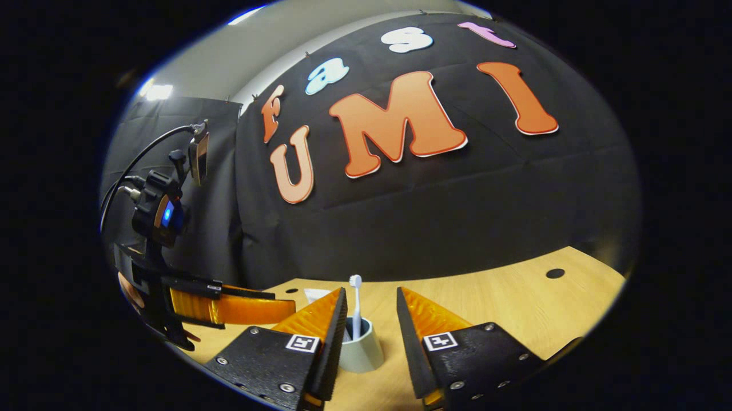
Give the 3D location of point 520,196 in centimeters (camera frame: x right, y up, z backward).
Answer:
(37.4, 4.3, -33.8)

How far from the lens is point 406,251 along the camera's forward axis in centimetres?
51.0

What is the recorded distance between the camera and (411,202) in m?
0.477

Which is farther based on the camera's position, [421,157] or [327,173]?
[327,173]

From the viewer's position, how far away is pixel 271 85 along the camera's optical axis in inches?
26.74

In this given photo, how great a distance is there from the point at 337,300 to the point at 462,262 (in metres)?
0.433

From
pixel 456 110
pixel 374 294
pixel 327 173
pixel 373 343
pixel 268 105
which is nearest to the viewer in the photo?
pixel 373 343

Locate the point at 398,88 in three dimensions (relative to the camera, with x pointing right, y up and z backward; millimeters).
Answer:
(83, 402, -413)

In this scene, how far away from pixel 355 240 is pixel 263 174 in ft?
1.922

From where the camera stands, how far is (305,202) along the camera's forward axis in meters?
0.646

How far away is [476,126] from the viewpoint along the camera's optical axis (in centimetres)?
35.3

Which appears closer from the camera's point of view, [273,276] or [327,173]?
[327,173]

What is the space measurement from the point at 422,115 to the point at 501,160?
9.52 inches

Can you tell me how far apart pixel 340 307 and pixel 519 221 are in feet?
1.540

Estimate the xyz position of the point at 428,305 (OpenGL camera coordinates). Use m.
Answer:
(0.042, -0.076, -0.109)

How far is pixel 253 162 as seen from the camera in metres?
0.773

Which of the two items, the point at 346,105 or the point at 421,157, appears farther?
the point at 346,105

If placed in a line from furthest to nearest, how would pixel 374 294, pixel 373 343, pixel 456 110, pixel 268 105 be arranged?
pixel 268 105
pixel 374 294
pixel 456 110
pixel 373 343

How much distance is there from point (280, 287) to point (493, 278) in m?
0.752

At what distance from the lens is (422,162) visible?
17.35 inches

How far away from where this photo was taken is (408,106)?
16.40 inches

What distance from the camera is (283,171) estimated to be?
685 mm

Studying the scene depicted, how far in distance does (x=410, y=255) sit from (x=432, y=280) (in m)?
0.114
